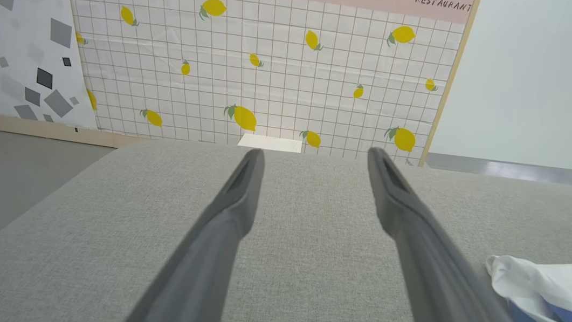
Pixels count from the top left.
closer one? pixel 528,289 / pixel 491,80 pixel 528,289
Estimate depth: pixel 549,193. roughly 41.4 centimetres
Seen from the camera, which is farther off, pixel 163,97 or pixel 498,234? pixel 163,97
